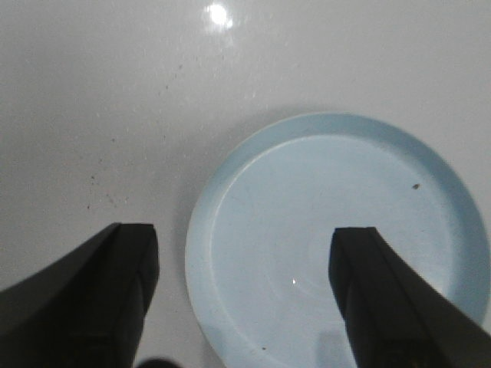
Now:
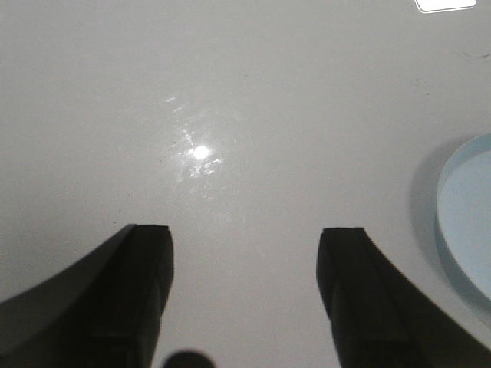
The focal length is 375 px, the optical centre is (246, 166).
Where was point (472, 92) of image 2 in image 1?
out of view
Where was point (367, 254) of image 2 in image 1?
on the gripper
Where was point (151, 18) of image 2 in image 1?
out of view
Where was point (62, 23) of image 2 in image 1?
out of view
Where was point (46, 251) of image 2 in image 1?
[1, 202]
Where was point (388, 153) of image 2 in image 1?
out of view
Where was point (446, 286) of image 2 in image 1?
out of view
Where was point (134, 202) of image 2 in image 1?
[120, 146]
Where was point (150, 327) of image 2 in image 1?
on the gripper
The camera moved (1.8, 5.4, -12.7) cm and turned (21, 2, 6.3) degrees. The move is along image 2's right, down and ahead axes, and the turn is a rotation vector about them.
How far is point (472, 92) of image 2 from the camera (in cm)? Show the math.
Match in image 1: out of view, so can't triangulate
Depth: about 41.3 cm
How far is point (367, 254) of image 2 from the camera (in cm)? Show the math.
Match in image 1: it moves with the camera, so can't triangulate
Depth: about 9.8 cm
